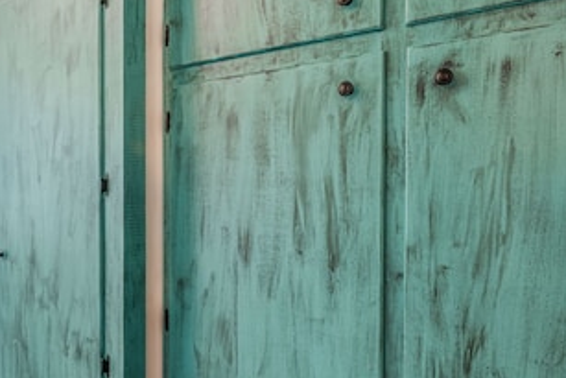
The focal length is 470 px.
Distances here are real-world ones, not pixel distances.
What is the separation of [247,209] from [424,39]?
1.72 feet

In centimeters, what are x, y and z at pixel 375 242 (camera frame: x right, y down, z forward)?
(17, 11, 104)

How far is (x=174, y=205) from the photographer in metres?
1.29

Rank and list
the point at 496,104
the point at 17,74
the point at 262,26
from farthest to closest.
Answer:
the point at 17,74 → the point at 262,26 → the point at 496,104

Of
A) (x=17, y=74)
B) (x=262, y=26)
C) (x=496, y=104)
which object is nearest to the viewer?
(x=496, y=104)

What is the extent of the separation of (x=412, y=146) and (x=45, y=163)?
3.32ft

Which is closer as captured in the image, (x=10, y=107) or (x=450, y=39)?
(x=450, y=39)

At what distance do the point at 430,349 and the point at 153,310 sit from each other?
0.71 meters

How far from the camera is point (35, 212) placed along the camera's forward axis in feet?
4.37

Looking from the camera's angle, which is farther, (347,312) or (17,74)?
(17,74)

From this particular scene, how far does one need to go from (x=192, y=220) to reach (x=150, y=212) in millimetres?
125

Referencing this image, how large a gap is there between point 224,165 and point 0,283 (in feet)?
3.01

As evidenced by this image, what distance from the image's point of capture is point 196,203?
4.11 feet

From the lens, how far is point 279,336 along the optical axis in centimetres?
115

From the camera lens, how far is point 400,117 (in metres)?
1.01

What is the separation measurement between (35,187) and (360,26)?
102 centimetres

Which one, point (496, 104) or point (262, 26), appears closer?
point (496, 104)

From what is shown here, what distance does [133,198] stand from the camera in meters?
1.20

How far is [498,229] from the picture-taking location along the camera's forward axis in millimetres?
937

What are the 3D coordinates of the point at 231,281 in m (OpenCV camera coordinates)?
(-0.14, 0.24, 1.20)

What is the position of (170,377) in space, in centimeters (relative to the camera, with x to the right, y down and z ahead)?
(-33, 53, 130)

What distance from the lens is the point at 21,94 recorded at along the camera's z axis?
1367mm

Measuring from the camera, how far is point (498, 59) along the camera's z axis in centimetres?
93
